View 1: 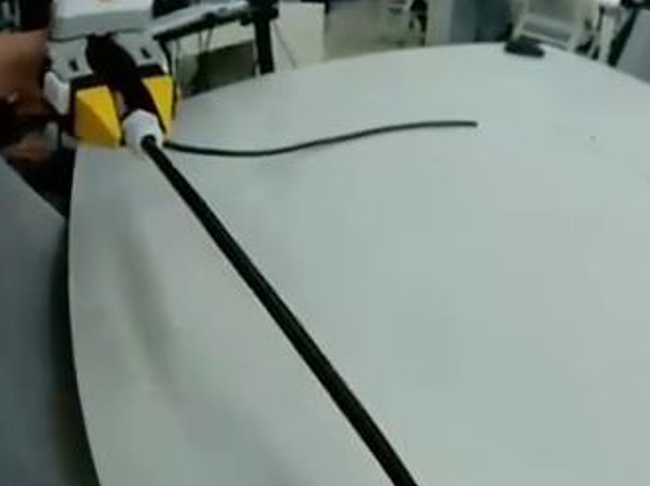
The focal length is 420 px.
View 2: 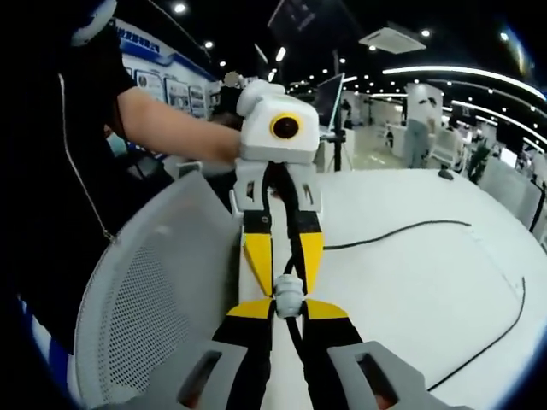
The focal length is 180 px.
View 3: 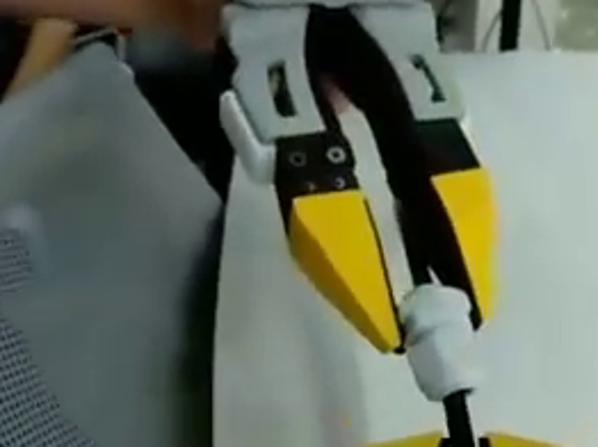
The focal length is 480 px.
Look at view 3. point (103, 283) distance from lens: 0.27 m
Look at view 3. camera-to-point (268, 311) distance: 0.30 m
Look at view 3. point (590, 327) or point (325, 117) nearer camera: Point (325, 117)
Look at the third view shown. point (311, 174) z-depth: 0.14 m
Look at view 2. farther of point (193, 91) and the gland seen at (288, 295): Point (193, 91)
